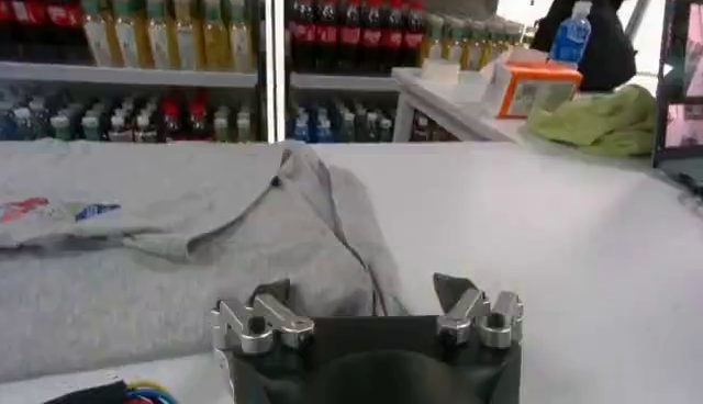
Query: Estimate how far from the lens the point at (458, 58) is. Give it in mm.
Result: 1238 millimeters.
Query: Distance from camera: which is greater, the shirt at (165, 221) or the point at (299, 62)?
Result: The point at (299, 62).
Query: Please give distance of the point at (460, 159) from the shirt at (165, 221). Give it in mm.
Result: 348 millimeters.
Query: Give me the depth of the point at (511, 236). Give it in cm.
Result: 32.1 centimeters.
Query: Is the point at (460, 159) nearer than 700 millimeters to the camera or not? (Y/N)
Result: Y.
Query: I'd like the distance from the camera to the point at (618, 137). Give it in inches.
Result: 21.5 inches.
